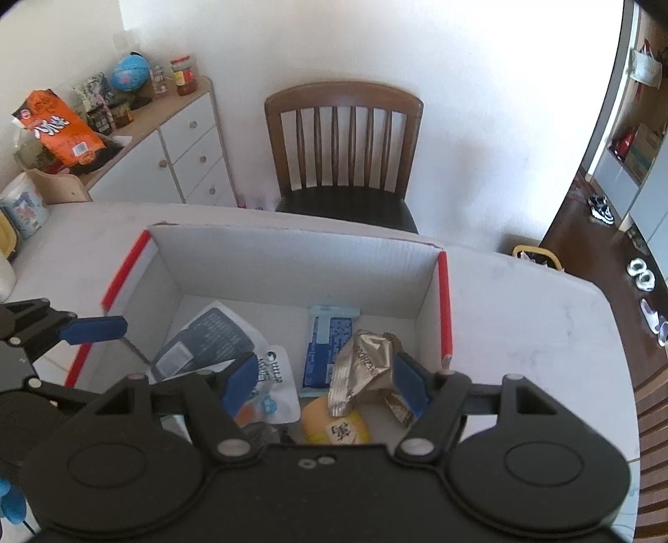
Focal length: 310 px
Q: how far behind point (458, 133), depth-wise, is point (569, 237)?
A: About 693 millimeters.
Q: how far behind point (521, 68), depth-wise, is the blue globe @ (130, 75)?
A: About 103 millimeters.
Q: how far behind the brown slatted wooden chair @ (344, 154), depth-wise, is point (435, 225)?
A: About 213 millimeters.
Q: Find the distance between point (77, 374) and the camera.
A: About 179 millimeters.
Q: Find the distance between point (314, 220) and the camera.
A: About 419 millimeters.
